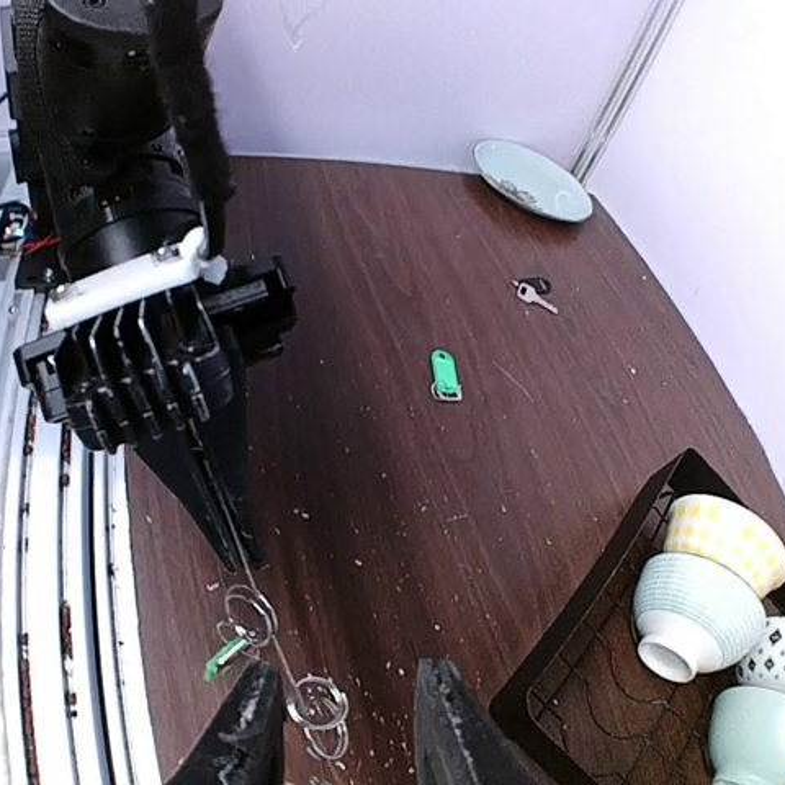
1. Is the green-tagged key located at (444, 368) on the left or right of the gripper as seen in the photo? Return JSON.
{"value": "right"}
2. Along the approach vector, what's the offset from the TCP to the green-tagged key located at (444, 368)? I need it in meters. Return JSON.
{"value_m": 0.404}
